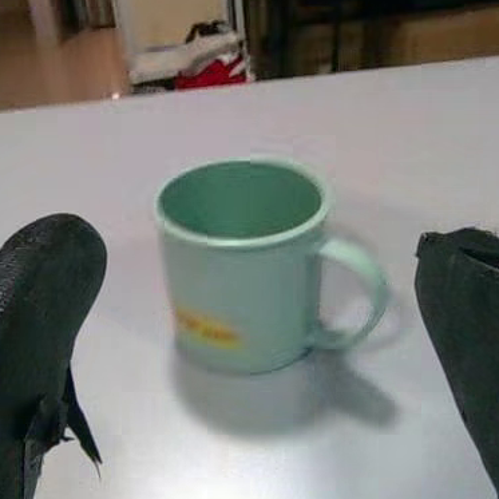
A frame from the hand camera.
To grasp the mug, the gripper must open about 0.09 meters.
